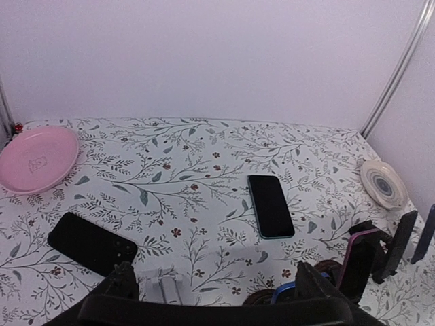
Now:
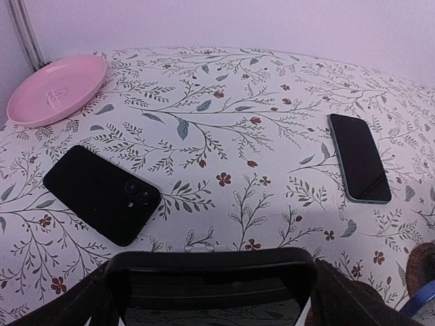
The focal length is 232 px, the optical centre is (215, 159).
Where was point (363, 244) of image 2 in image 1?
[274, 265]
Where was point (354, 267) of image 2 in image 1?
[268, 281]
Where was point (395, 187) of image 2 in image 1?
[300, 224]
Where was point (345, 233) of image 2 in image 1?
[260, 260]
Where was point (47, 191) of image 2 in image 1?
[51, 249]
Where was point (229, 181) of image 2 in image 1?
[180, 233]
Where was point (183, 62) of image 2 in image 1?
[136, 135]
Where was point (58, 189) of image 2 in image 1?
[62, 247]
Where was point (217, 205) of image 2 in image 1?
[174, 250]
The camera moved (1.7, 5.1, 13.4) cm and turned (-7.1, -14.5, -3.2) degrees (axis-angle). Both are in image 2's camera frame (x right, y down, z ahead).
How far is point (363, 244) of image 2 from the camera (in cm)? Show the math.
Same point in image 1: (274, 265)
Lens distortion: too large to triangulate
Depth ~ 20.4 cm
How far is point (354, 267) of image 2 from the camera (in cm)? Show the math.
Same point in image 1: (268, 281)
Lens distortion: too large to triangulate
Depth ~ 18.9 cm
